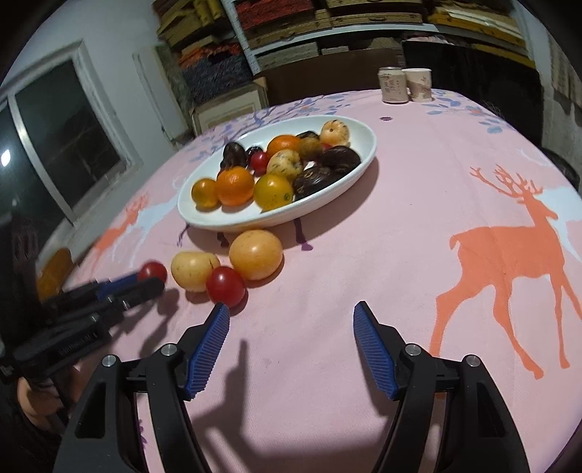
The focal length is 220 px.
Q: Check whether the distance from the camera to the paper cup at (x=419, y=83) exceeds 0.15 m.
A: Yes.
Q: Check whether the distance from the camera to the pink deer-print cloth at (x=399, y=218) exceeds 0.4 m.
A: No.
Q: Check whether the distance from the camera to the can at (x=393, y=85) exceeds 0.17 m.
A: Yes.
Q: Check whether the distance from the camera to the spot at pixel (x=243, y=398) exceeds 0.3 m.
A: No.
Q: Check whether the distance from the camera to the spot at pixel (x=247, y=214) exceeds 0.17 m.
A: Yes.
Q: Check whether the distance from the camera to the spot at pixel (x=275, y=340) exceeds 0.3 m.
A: No.
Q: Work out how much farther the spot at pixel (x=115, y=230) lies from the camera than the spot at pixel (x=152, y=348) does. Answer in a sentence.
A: I'd say 0.193 m.
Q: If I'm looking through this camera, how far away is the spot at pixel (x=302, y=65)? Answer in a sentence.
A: It's 1.010 m away.
